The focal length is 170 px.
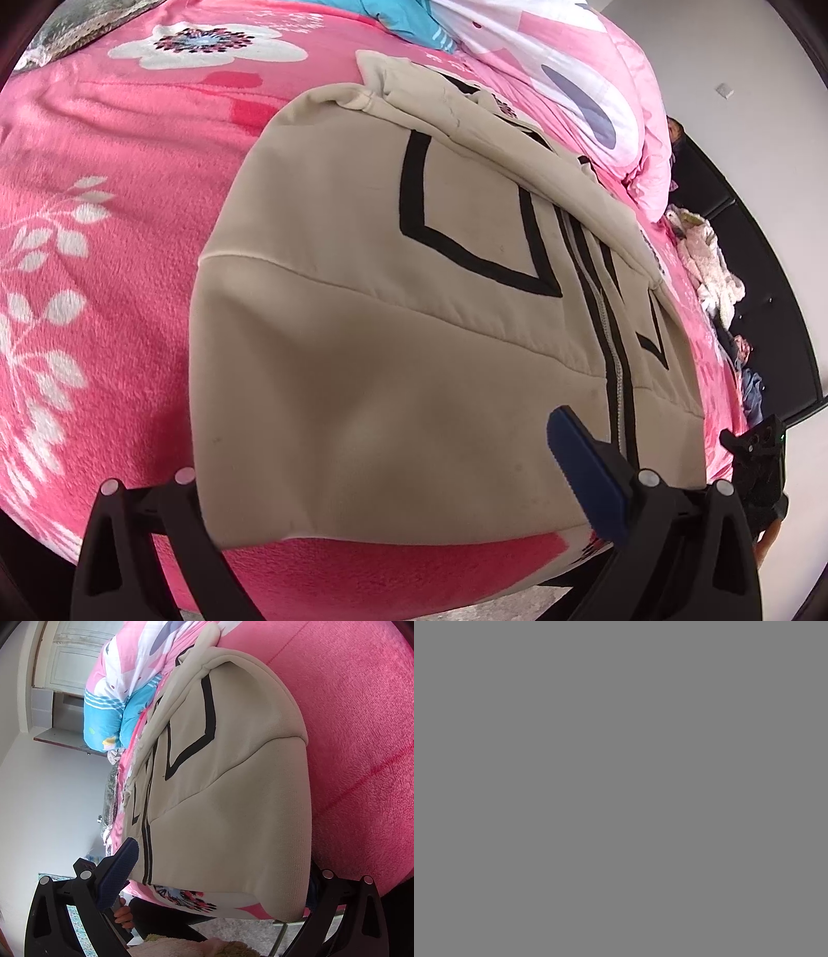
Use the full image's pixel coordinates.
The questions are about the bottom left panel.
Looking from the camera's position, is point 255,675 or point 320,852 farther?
point 255,675

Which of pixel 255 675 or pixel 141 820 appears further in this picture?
pixel 141 820

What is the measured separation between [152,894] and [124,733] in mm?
849

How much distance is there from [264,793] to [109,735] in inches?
38.46

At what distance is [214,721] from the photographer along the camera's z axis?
0.16 m

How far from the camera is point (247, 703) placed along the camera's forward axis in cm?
11.1

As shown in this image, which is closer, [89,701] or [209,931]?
[89,701]

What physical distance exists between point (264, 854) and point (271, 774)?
1.60 inches

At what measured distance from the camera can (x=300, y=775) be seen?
70mm

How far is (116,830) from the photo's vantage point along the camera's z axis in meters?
0.69

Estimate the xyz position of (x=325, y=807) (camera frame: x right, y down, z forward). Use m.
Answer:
(0.061, 0.009, 0.071)

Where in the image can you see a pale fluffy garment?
(192, 953)

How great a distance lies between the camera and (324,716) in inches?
2.86

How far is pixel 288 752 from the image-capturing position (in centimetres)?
7.5

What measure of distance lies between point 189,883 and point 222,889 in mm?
43

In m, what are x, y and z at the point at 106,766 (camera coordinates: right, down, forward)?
(-1.443, -0.329, 2.102)

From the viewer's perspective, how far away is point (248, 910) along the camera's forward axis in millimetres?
130

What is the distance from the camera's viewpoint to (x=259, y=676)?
9.3 centimetres
